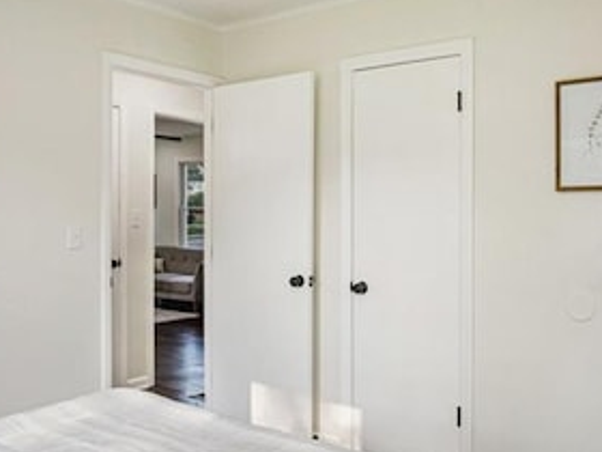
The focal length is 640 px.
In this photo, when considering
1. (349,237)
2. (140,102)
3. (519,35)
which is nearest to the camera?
(519,35)

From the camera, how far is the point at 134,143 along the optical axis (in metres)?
4.97

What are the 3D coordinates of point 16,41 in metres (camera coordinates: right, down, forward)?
(-1.33, -0.87, 3.00)

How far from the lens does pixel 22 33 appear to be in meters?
3.02

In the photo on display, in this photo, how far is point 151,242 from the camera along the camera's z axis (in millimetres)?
5160

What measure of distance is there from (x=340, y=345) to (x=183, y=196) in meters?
6.41

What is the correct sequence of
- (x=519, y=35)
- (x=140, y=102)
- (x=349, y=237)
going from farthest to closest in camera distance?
(x=140, y=102)
(x=349, y=237)
(x=519, y=35)

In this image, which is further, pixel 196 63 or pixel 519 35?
pixel 196 63

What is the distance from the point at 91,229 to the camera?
332 cm

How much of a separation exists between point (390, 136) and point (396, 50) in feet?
1.46

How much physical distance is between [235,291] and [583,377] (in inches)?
78.1

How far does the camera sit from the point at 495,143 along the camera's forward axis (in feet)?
9.78

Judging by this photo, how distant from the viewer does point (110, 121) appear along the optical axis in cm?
340

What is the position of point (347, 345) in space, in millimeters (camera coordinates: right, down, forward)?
(252, 638, 3459)

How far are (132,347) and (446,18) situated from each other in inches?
127

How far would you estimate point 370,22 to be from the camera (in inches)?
133

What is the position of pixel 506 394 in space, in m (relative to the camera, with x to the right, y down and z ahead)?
(0.96, 0.78, 2.98)

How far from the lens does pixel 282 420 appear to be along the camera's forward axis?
3674mm

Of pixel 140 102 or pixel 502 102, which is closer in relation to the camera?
pixel 502 102

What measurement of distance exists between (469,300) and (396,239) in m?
0.48

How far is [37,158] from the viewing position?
3.09 metres

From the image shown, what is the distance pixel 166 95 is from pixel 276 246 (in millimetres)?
2195

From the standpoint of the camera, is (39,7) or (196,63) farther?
(196,63)
